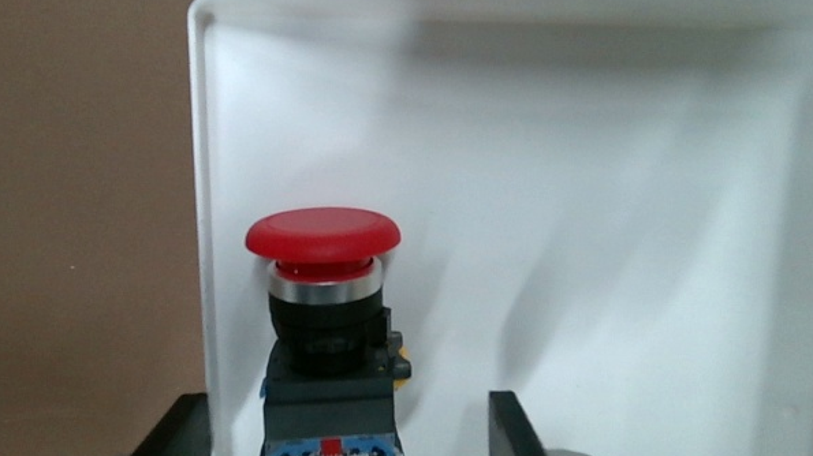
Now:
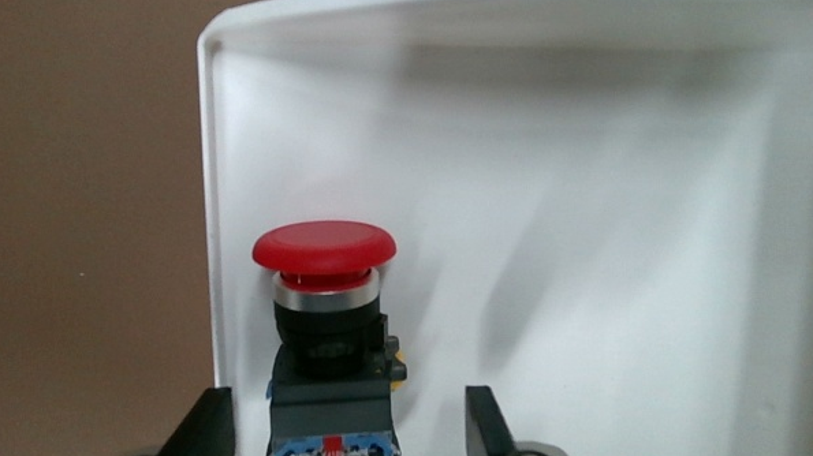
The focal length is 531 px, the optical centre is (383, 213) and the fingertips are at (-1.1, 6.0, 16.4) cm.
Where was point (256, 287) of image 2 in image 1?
[247, 278]
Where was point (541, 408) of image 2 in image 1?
[560, 415]
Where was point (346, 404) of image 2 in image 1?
[346, 404]
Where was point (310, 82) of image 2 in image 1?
[311, 59]
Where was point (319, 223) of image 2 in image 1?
[318, 209]
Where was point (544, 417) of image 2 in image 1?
[564, 424]
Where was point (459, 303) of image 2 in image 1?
[466, 297]
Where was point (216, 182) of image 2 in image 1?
[208, 165]
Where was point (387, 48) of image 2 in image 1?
[395, 21]
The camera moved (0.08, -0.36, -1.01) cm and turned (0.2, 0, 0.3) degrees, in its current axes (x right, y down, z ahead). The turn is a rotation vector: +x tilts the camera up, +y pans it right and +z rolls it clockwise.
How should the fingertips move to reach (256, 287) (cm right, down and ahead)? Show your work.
In image 1: (247, 278)
Lens distortion: small
Without the rotation = (247, 278) rotated by (-0.2, 0, -0.3) degrees = (247, 281)
Disparity in x = 247 - 256 = -9 px, too small to triangulate
Depth: about 16.4 cm
Right of the camera = (x - centre x) * depth / focal length = (256 - 383) * 16.4 / 531 = -3.9 cm
Down from the camera = (y - centre y) * depth / focal length = (287 - 213) * 16.4 / 531 = 2.3 cm
From the fingertips = (right, down, depth) - fingertips = (-3.9, 2.3, 16.4) - (-1.1, 6.0, 16.4) = (-2.8, -3.7, 0.0) cm
Between the fingers? no
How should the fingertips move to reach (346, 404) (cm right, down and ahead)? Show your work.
In image 1: (346, 404)
Lens distortion: small
Without the rotation = (346, 404) rotated by (-0.2, 0, -0.3) degrees = (347, 406)
Disparity in y = 406 - 404 = 2 px, too small to triangulate
Depth: about 14.3 cm
Right of the camera = (x - centre x) * depth / focal length = (346 - 383) * 14.3 / 531 = -1.0 cm
Down from the camera = (y - centre y) * depth / focal length = (404 - 213) * 14.3 / 531 = 5.1 cm
From the fingertips = (right, down, depth) - fingertips = (-1.0, 5.1, 14.3) - (-1.1, 6.0, 16.4) = (0.1, -0.9, -2.1) cm
Between the fingers? maybe
